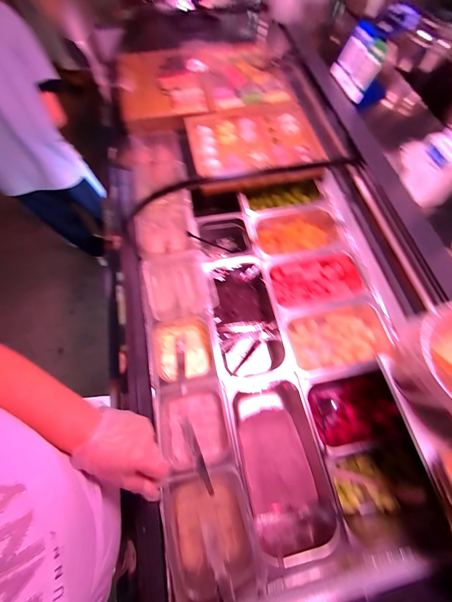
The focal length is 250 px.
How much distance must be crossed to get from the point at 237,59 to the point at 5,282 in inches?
78.95

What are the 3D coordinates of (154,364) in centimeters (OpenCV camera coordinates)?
(-17.3, 15.6, 61.5)

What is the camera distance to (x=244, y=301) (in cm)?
72.0

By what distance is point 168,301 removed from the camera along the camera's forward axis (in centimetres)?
65.0

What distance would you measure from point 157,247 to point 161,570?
30.27 inches

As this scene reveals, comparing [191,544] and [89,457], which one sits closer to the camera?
[89,457]

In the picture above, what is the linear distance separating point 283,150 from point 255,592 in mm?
1105

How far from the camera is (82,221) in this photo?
4.286 ft

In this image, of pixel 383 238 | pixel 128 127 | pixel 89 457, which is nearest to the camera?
pixel 89 457

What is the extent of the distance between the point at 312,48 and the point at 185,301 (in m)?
1.383

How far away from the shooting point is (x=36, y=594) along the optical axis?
195 mm

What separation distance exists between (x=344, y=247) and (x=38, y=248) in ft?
6.876

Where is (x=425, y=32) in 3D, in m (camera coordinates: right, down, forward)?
(0.597, -0.803, 0.755)

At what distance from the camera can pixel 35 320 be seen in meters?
1.711

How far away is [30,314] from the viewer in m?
1.729

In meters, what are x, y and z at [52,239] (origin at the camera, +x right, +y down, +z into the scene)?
(-1.285, -0.452, 1.868)

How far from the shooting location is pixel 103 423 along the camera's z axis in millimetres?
358

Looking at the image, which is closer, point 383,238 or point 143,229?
point 383,238

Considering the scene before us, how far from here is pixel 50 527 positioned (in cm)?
21.6

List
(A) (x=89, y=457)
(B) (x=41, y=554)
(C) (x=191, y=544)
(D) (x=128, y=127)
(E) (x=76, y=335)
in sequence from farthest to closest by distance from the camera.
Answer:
1. (E) (x=76, y=335)
2. (D) (x=128, y=127)
3. (C) (x=191, y=544)
4. (A) (x=89, y=457)
5. (B) (x=41, y=554)

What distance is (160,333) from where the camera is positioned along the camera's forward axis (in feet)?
2.145

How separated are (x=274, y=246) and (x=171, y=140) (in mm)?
538

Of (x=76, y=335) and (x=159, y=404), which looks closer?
(x=159, y=404)
